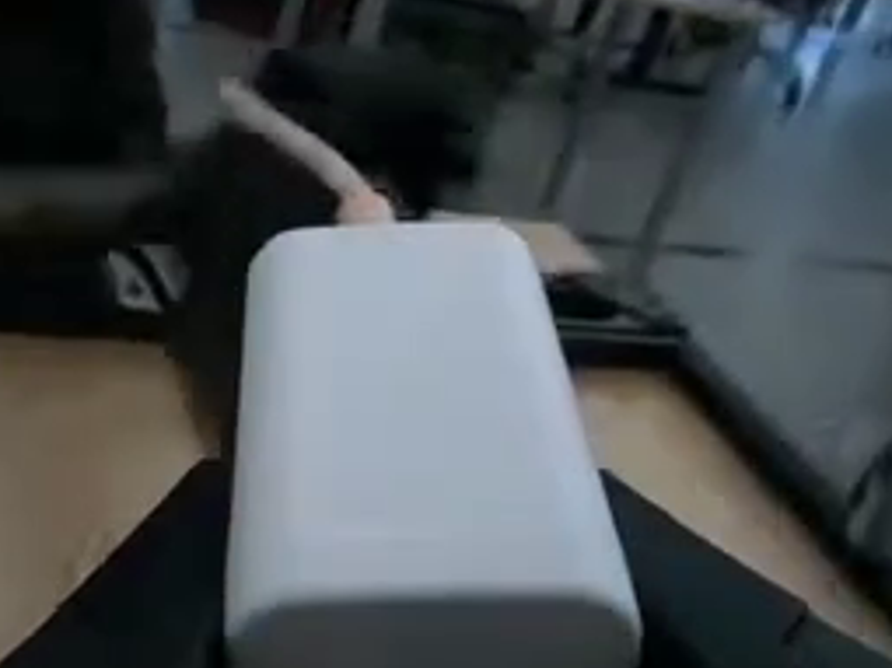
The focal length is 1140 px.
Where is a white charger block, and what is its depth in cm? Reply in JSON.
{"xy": [428, 613], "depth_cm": 7.5}
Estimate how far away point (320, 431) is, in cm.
8.8
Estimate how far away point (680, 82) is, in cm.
410.1
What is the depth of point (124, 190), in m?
0.220
